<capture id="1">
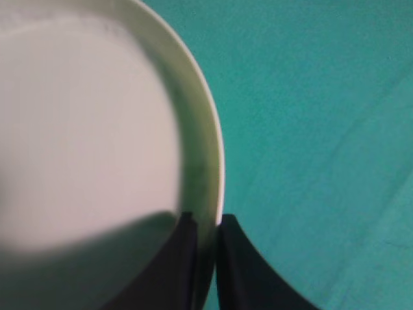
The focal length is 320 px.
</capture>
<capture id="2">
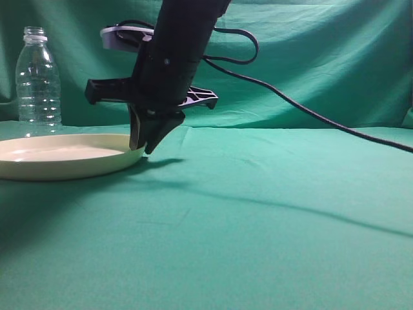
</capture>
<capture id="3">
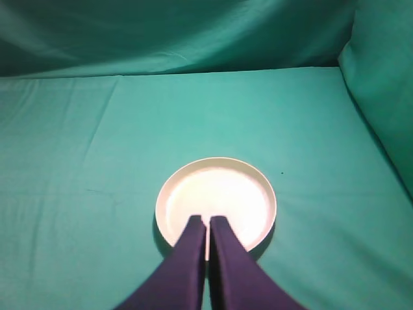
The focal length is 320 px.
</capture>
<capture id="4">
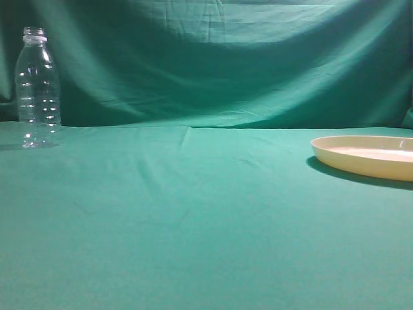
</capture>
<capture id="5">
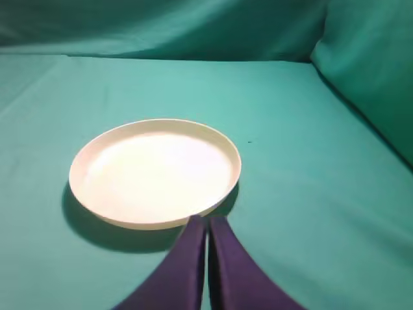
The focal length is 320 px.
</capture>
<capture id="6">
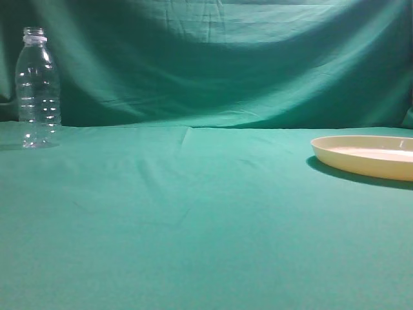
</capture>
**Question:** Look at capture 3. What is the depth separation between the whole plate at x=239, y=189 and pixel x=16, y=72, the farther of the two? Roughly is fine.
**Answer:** approximately 33 cm

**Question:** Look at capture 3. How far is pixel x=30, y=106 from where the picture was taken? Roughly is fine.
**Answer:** approximately 78 cm

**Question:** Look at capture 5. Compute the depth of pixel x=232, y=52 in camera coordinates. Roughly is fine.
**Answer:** approximately 69 cm

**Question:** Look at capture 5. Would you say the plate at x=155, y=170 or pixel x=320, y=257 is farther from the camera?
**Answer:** the plate at x=155, y=170

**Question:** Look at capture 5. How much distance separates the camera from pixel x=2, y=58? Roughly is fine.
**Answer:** approximately 69 cm

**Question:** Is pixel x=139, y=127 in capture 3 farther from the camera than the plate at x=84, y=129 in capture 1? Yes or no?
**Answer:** yes

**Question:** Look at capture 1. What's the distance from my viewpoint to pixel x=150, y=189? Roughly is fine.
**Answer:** approximately 14 cm

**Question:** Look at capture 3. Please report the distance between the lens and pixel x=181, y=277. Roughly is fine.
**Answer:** approximately 8 cm

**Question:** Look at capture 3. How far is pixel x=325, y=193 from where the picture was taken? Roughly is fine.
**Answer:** approximately 51 cm

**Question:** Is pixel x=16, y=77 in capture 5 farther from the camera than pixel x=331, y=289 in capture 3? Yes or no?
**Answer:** yes

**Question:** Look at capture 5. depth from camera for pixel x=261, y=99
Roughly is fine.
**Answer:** approximately 54 cm

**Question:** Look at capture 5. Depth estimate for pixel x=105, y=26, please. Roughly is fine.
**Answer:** approximately 68 cm

